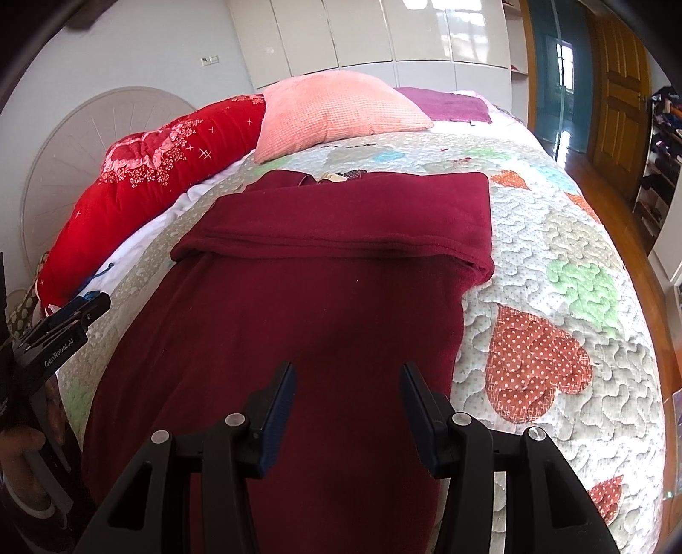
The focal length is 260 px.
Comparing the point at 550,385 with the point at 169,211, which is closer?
the point at 550,385

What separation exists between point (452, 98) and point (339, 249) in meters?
0.847

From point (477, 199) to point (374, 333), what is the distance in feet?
0.583

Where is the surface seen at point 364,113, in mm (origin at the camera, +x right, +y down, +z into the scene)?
(47, -411, 463)

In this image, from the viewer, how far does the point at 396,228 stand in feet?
0.779

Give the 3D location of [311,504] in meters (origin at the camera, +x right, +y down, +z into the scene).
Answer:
(-0.017, 0.113, 0.115)

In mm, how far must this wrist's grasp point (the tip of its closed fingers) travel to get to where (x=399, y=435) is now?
50

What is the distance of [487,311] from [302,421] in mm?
154

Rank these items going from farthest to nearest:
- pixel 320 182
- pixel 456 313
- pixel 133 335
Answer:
pixel 320 182
pixel 133 335
pixel 456 313

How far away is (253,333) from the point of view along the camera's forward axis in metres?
0.201

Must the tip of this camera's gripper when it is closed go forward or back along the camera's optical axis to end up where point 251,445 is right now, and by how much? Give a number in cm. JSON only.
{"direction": "back", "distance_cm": 6.0}

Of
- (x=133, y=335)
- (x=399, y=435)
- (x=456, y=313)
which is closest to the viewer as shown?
(x=399, y=435)

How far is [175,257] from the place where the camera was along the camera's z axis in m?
0.300

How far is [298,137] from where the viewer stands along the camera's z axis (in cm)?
48.3

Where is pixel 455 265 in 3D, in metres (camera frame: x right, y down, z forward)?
(0.093, -0.031, 0.203)

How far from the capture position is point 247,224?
28.6cm

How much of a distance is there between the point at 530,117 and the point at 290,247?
2716mm

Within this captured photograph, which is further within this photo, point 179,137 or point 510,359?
point 179,137

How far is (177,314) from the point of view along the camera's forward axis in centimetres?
23.0

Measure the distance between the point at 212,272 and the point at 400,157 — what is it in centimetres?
34.6

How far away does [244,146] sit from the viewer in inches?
23.90

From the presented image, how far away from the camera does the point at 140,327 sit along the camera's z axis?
234 mm

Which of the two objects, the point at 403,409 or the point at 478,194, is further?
the point at 478,194

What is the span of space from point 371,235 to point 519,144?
48.2cm

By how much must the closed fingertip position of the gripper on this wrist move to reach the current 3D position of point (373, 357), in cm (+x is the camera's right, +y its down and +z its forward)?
(1.9, -0.1, 4.0)

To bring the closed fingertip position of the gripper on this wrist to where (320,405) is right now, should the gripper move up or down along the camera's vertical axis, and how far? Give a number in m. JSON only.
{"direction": "down", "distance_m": 0.027}

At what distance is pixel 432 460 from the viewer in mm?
68
